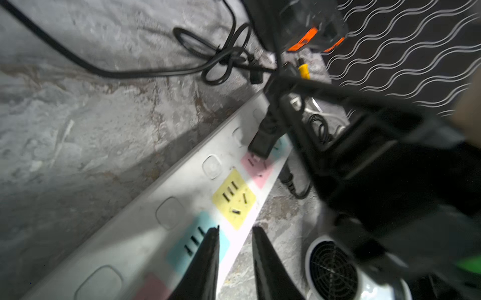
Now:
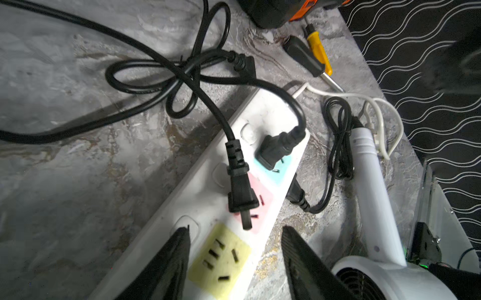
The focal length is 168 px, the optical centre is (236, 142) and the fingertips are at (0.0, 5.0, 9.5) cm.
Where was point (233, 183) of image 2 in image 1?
[253, 137]
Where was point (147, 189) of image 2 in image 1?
[176, 139]
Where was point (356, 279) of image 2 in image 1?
[329, 250]
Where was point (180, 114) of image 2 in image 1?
[215, 82]
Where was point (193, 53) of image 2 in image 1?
[227, 46]
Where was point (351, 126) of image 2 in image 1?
[327, 139]
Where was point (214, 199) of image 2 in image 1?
[233, 152]
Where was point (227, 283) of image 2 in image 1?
[238, 216]
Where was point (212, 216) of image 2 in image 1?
[231, 164]
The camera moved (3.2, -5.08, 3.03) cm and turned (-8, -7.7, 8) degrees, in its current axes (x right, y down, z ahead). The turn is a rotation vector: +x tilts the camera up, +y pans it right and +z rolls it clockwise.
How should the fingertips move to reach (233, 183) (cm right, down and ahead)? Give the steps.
Same point in image 1: (253, 137)
Lens distortion: small
Corrected for the turn = (253, 137) rotated by (8, 7.7, -8) degrees = (274, 109)
Parallax in y = 109 - 183 = -74 px
Pixels from centre = 109 - 142 = -33 px
Depth = (focal length * move down - pixels from centre * move ahead) / parallax = (168 * (-5.08) - (-33) * 3.03) / (-74) = (-853.44 - (-99.99)) / (-74) = -753.45 / (-74) = 10.2 cm
Right of the camera: about -0.2 cm
Down from the camera: about 2.3 cm
Offset = (right, down, depth) - fingertips = (-0.2, 2.3, 10.2) - (0.0, 5.0, 9.5) = (-0.2, -2.7, 0.7) cm
Between the fingers? no
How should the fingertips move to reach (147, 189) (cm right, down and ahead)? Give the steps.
Same point in image 1: (176, 139)
Lens distortion: small
Corrected for the turn = (176, 139) rotated by (8, 7.7, -8) degrees = (199, 123)
Parallax in y = 123 - 189 = -66 px
Pixels from centre = 123 - 142 = -19 px
Depth = (focal length * move down - pixels from centre * move ahead) / parallax = (168 * (-5.08) - (-19) * 3.03) / (-66) = (-853.44 - (-57.57)) / (-66) = -795.87 / (-66) = 12.1 cm
Right of the camera: about -6.5 cm
Down from the camera: about 3.2 cm
Offset = (right, down, depth) - fingertips = (-6.5, 3.2, 12.1) - (0.0, 5.0, 9.5) = (-6.5, -1.8, 2.6) cm
Between the fingers? no
